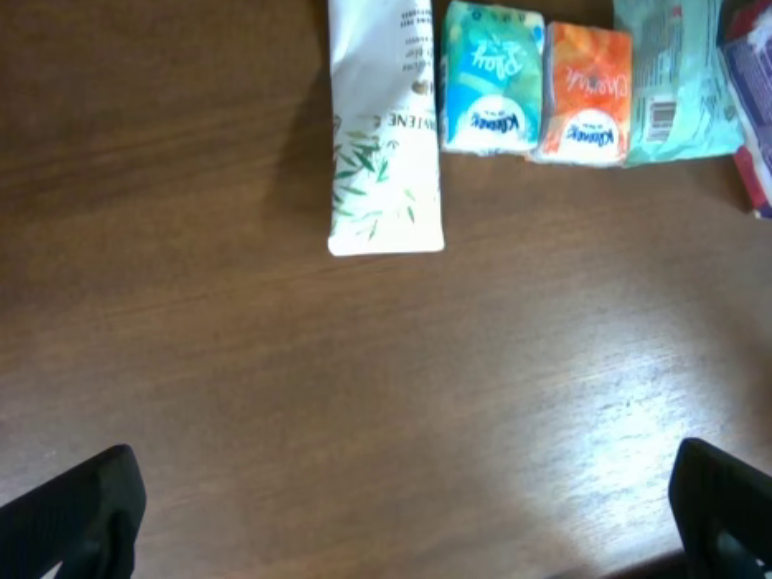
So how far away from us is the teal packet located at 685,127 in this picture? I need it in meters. 0.307 meters.
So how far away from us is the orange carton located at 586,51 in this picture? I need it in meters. 0.294 meters.
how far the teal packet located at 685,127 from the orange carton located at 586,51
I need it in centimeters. 7.3 centimeters.
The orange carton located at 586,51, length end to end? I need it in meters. 0.075 meters.
